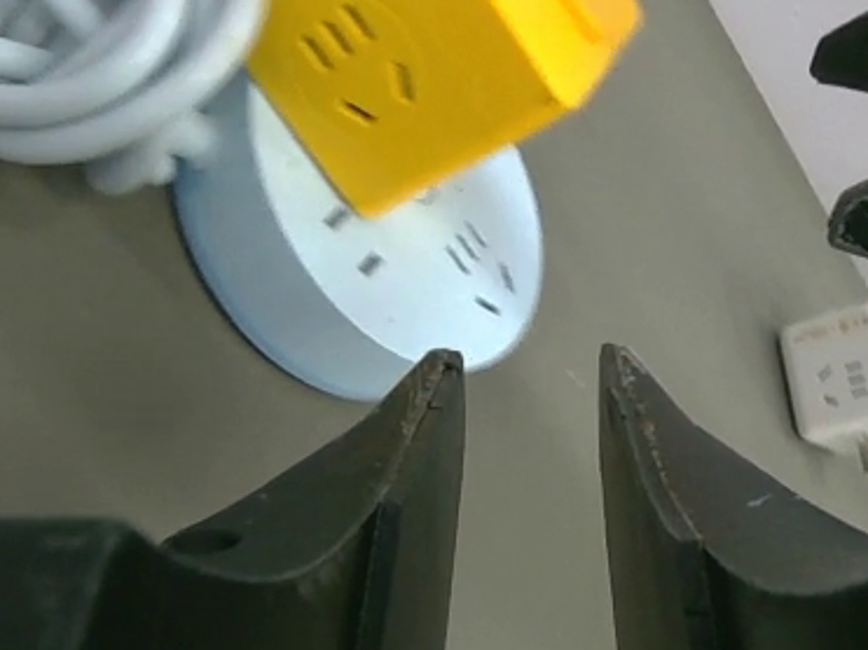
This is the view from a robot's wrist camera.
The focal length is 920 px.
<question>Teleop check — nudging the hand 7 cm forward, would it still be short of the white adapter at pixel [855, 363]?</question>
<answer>yes</answer>
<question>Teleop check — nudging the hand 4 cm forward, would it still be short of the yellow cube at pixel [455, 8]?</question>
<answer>yes</answer>
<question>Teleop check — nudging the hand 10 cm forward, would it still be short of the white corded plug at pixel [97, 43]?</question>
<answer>no</answer>
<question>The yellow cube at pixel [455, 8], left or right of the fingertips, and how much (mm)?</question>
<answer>14 mm to the left</answer>
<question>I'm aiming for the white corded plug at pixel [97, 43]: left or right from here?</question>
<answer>left</answer>
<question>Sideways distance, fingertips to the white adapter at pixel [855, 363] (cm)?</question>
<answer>15.8 cm to the right</answer>
